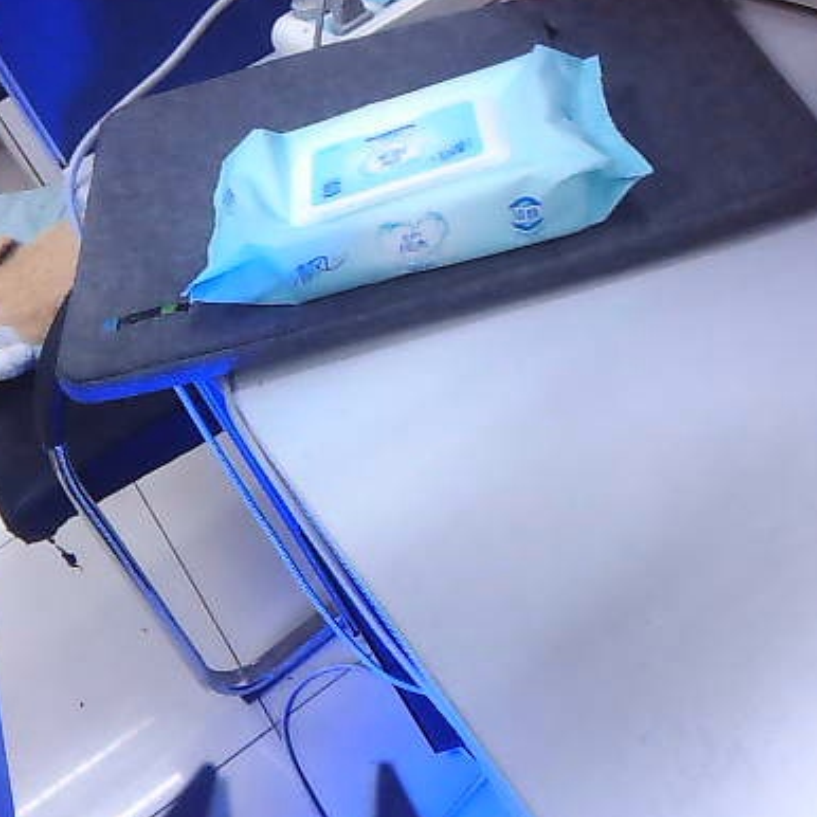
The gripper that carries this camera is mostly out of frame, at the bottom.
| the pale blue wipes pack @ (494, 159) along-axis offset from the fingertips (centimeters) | 40 |
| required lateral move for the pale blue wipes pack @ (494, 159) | right |
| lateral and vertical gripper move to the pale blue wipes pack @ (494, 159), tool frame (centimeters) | right 5, then down 6 |
